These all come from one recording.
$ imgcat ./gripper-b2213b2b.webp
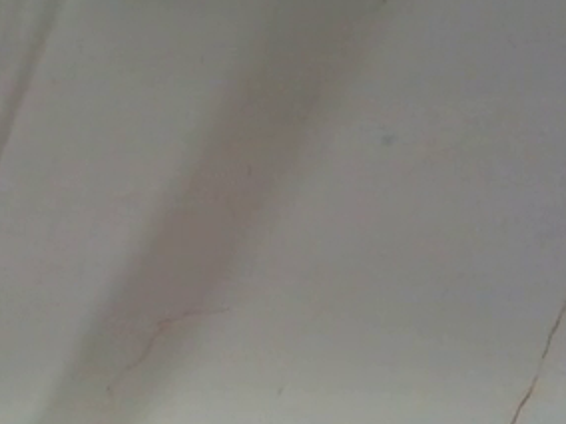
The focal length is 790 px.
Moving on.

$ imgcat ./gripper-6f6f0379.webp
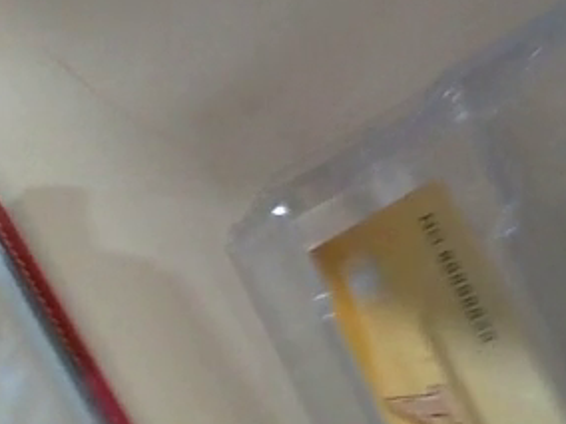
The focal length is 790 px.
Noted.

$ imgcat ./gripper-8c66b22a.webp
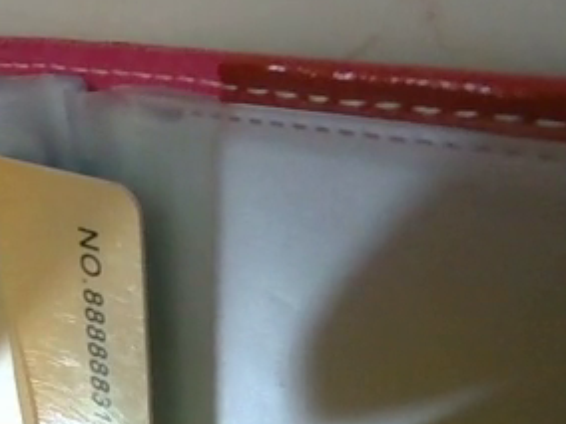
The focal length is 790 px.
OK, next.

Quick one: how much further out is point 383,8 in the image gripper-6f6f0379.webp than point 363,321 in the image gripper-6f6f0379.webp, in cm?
My estimate is 3.4 centimeters.
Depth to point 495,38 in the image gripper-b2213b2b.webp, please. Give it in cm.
Approximately 23.5 centimeters.
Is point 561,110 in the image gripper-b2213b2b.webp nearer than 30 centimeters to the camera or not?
yep
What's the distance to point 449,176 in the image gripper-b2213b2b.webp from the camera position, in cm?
Looks like 23.2 centimeters.
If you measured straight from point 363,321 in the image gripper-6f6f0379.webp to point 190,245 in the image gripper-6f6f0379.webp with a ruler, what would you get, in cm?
Just about 5.4 centimeters.
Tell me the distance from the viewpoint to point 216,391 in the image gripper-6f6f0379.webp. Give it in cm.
The camera is 19.0 centimeters from point 216,391 in the image gripper-6f6f0379.webp.
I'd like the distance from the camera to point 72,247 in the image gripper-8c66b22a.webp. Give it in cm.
The depth is 8.0 centimeters.
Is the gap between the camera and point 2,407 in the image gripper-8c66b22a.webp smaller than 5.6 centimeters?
nope
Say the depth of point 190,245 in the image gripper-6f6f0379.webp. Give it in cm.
Maybe 19.4 centimeters.
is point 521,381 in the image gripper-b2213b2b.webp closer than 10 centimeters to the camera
nope
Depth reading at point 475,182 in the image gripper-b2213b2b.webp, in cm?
Depth: 23.1 centimeters.
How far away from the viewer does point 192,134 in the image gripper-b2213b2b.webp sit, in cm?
About 25.0 centimeters from the camera.
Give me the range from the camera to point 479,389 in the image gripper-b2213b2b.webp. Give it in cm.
Looks like 22.4 centimeters.
